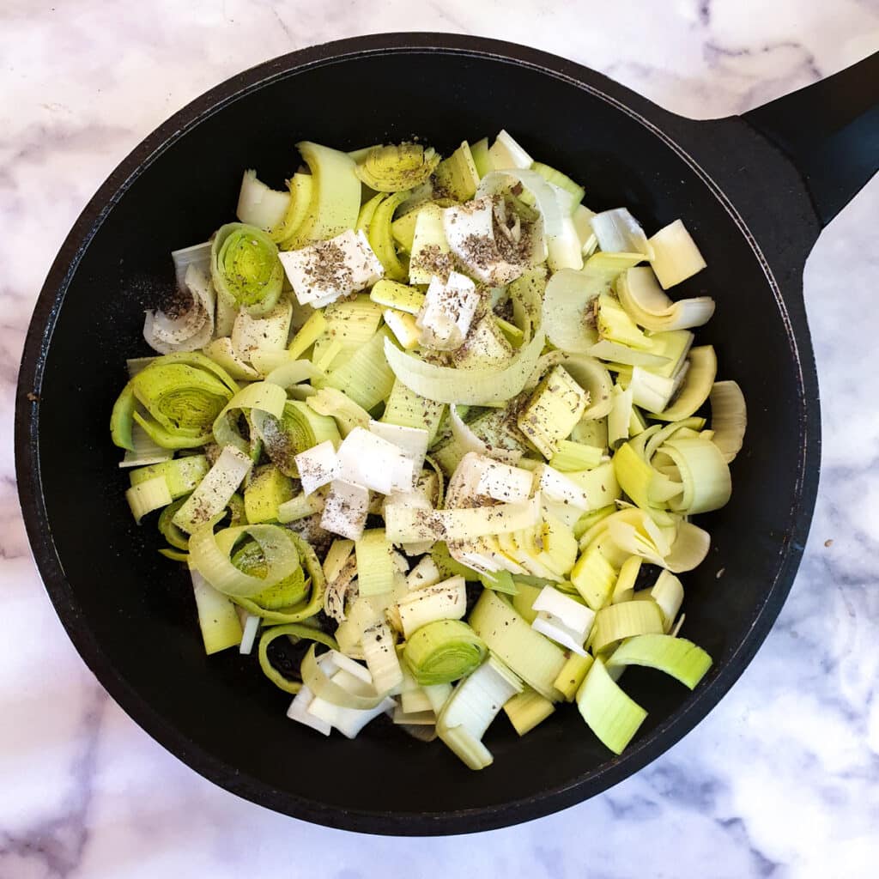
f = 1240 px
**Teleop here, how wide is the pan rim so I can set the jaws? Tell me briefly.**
Approximately 27.1 cm.

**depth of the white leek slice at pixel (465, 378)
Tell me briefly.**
Looks like 45.4 cm.

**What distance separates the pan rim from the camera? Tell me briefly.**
Roughly 41.8 cm from the viewpoint.

